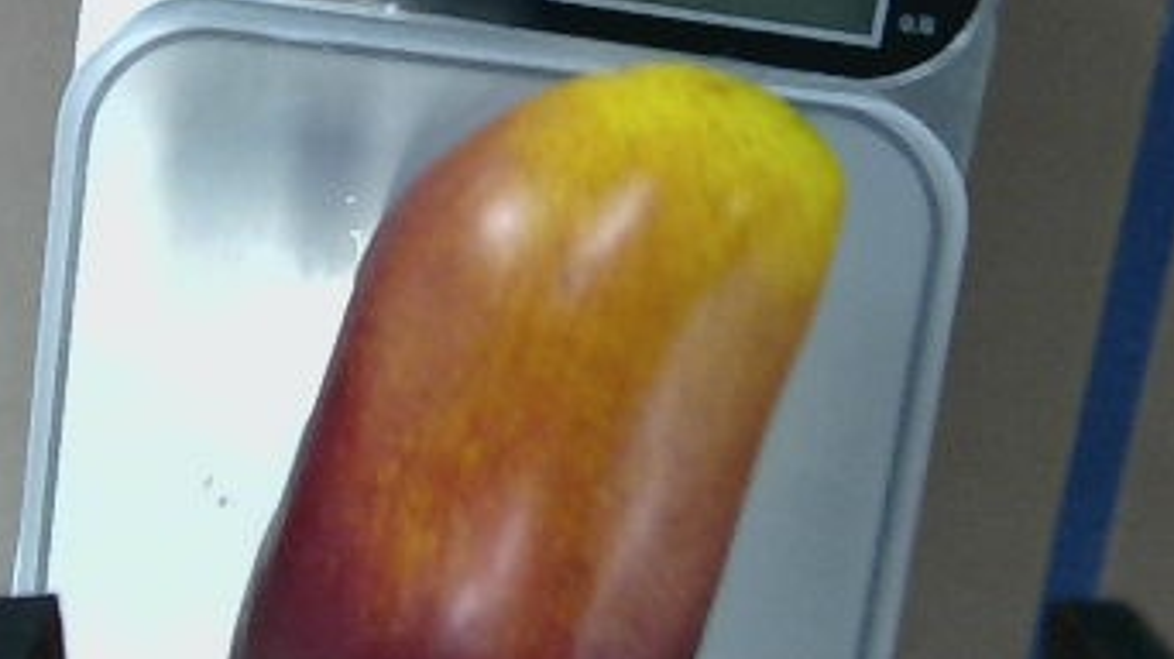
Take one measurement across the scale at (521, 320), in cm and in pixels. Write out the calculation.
Real size: about 14.6 cm
Edge pixels: (51, 252), (937, 381)
Size in pixels = sqrt((937 - 51)^2 + (381 - 252)^2) = 895 px
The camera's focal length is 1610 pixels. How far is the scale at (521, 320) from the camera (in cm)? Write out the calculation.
Depth = focal length * real size / size in pixels = 1610 * 14.6 / 895 = 26.3 cm
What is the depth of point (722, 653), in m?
0.27
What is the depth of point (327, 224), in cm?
26.5
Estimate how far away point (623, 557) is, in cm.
20.6
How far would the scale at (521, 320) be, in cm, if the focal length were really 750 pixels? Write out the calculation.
Depth = focal length * real size / size in pixels = 750 * 14.6 / 895 = 12.2 cm
